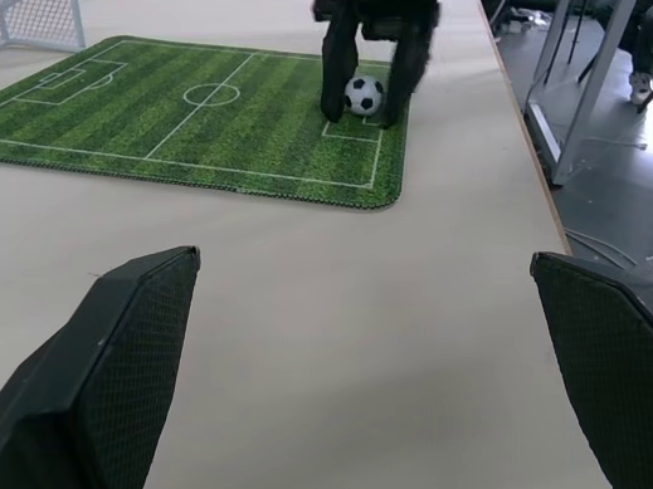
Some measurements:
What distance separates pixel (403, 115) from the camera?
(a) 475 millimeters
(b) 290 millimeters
b
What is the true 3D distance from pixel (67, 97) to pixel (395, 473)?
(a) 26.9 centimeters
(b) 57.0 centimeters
a
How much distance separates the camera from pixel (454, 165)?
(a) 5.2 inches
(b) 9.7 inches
b
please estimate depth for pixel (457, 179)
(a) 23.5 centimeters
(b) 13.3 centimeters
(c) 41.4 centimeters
a
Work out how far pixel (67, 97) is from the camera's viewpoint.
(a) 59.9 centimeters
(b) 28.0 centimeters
b
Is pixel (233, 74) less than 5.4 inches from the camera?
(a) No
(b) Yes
a
